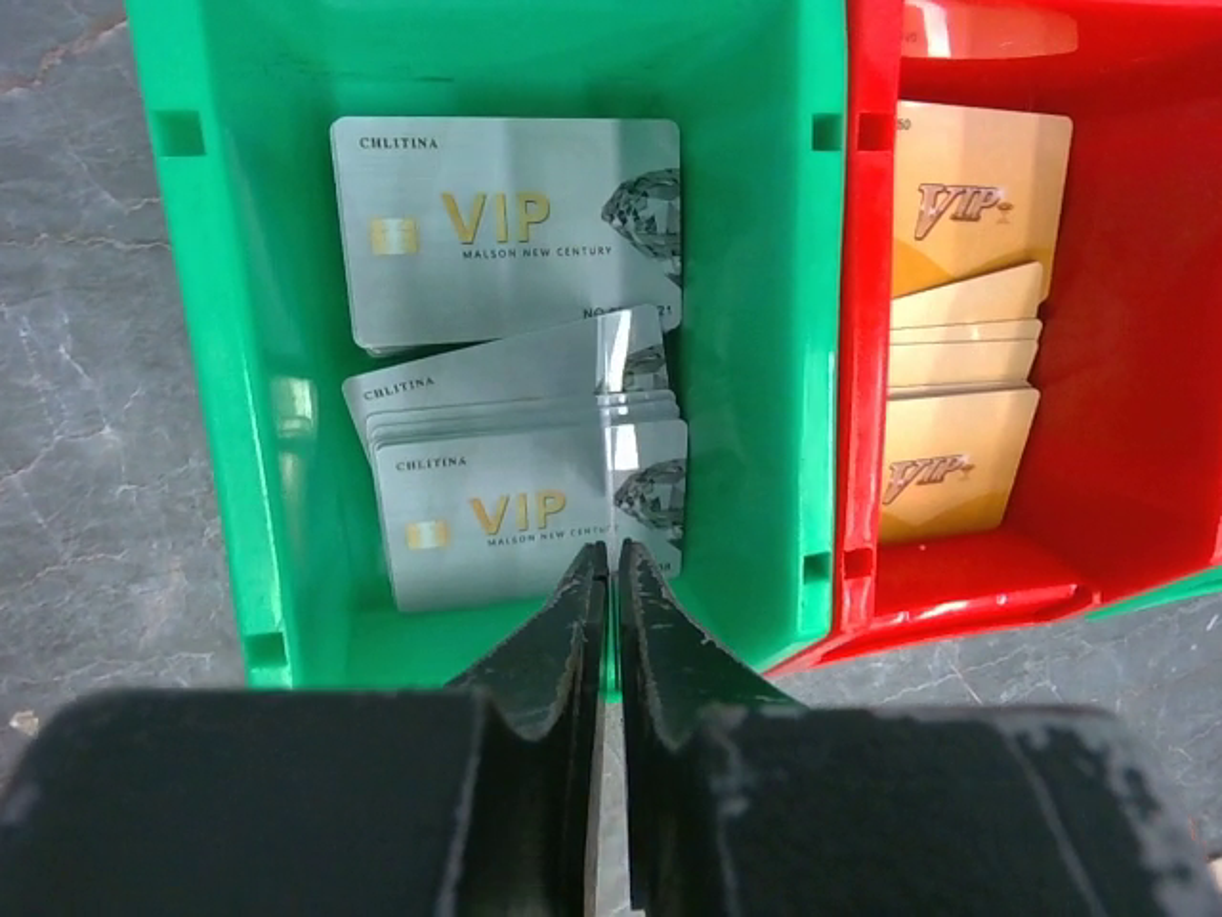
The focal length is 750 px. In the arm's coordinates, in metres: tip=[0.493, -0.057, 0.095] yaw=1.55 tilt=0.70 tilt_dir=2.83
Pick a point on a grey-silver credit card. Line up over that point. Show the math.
Grey-silver credit card: at (485, 514)
Spot straight below the gripper: (560, 487)
Error right in the picture ≈ -0.020 m
Error up in the picture ≈ -0.007 m
Picture right, in the arm's axes = (cos(yaw), sin(yaw)) = (cos(1.55), sin(1.55)) = (0.021, 1.000)
Picture up, in the arm's axes = (-sin(yaw), cos(yaw)) = (-1.000, 0.021)
Move = error right · picture right + error up · picture up = -0.020 · (0.021, 1.000) + (-0.007) · (-1.000, 0.021) = (0.007, -0.020) m
Goal = tip + move = (0.493, -0.057) + (0.007, -0.020) = (0.500, -0.077) m
Distance to move = √(0.007² + (-0.020)²) = 0.021 m
Already lined up (within 0.02 m)? 0.021 ≥ 0.02, so no
